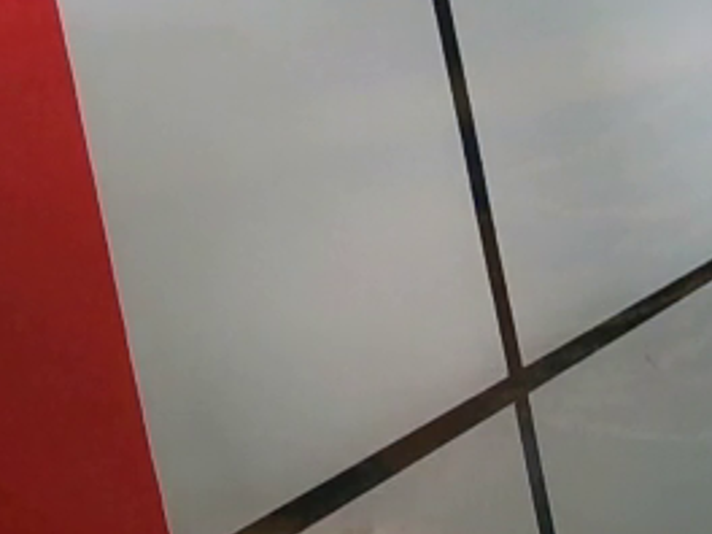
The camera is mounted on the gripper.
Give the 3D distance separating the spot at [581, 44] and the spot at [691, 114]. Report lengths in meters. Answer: 0.041 meters
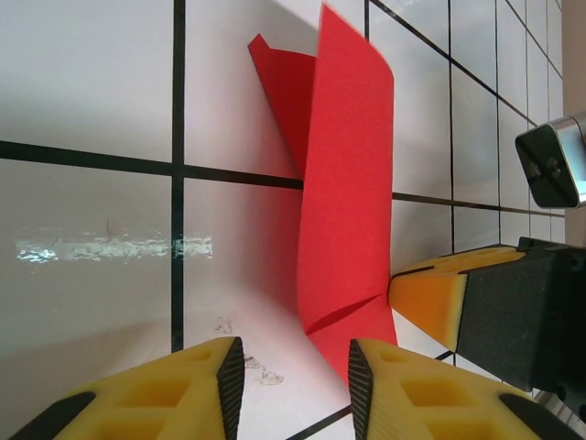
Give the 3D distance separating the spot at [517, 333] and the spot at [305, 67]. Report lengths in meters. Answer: 0.143 meters
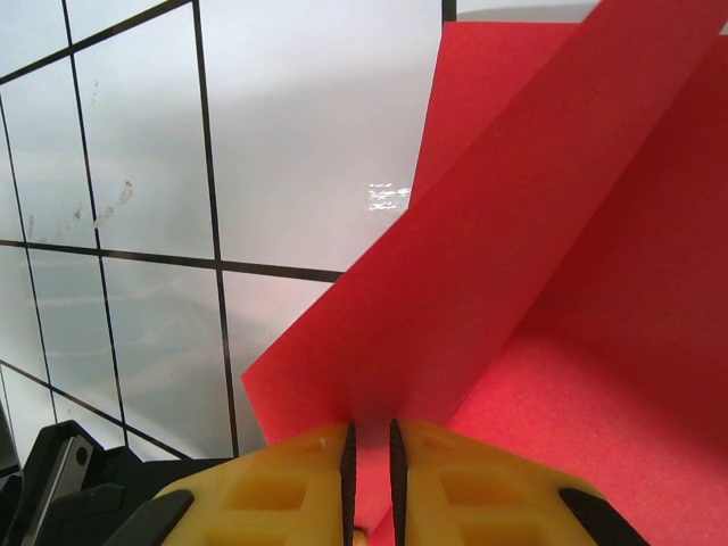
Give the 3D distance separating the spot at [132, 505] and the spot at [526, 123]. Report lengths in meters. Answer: 0.145 meters
